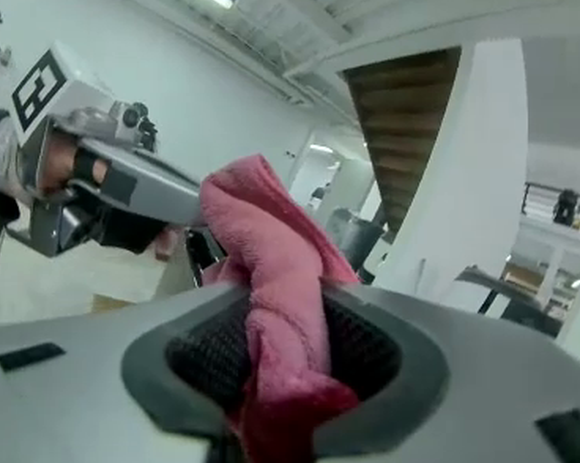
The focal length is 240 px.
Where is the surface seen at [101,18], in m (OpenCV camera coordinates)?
(-2.395, -2.452, 1.660)

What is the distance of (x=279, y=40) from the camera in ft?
7.906

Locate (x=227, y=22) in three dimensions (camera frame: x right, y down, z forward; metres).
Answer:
(-0.811, -2.603, 2.206)

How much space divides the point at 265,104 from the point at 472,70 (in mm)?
2870

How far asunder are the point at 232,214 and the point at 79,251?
2.392 meters

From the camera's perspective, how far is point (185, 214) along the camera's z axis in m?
0.144

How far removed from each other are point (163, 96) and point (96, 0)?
161.7cm

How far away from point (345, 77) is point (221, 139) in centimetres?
193.1

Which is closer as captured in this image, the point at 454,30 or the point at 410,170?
the point at 454,30

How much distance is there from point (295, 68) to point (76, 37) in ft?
9.477

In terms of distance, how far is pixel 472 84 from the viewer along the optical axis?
3.402 feet

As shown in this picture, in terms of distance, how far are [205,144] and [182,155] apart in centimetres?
37.0

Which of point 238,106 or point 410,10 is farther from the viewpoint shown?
point 238,106

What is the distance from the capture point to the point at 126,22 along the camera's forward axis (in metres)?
1.846

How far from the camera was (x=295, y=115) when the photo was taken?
3.573 meters

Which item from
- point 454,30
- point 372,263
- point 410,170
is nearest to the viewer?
point 454,30

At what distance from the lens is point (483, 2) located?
726 millimetres

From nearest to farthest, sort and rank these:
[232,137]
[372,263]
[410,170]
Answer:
[372,263], [410,170], [232,137]

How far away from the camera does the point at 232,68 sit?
2768 millimetres

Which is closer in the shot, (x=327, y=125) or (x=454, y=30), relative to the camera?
(x=454, y=30)

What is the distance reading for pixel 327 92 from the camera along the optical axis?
293.2 centimetres

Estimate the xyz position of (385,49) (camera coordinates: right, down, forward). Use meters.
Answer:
(0.837, -1.478, 1.534)

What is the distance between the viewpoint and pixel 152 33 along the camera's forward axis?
6.777ft
